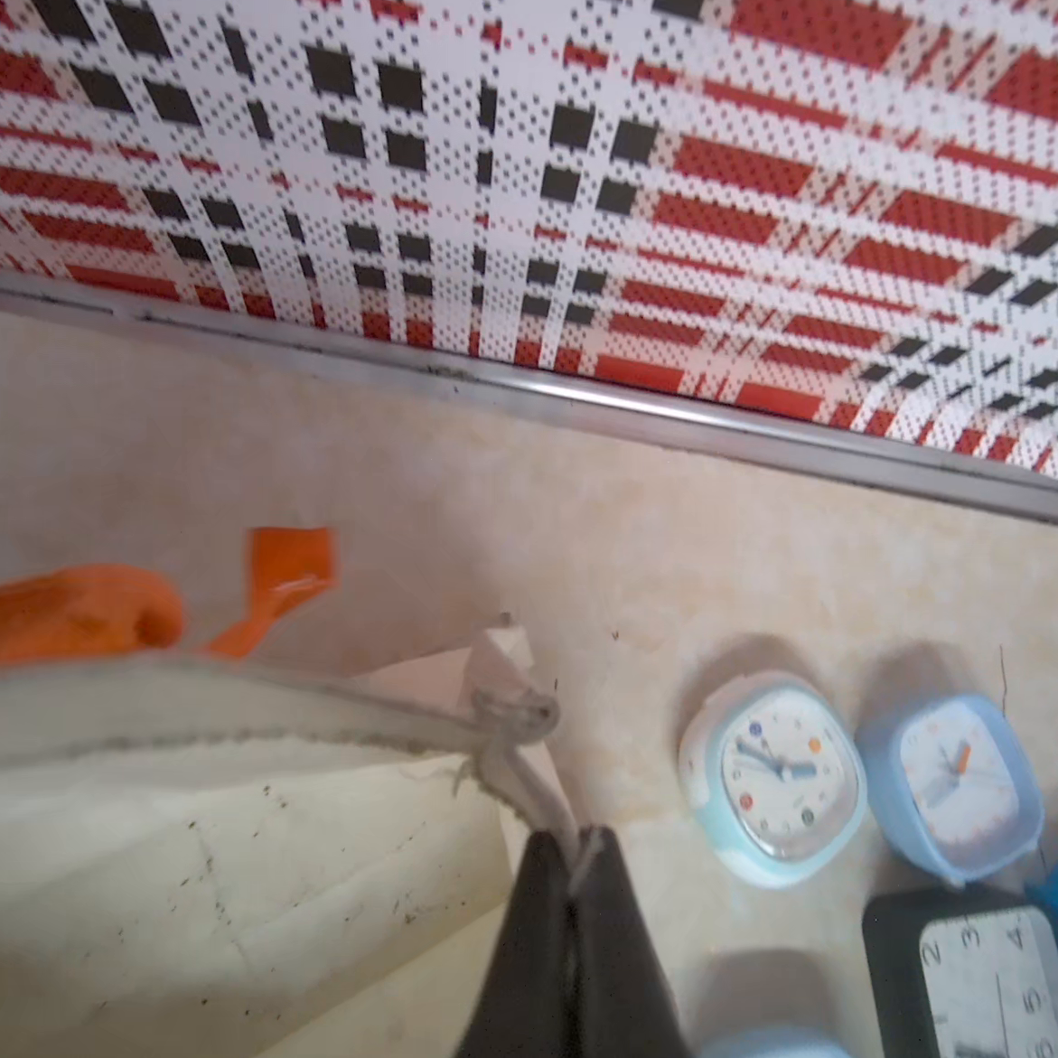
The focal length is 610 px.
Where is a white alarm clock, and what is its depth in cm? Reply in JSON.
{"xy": [771, 769], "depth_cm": 34.8}
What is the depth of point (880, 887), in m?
0.366
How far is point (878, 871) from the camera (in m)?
0.368
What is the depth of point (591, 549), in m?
0.400
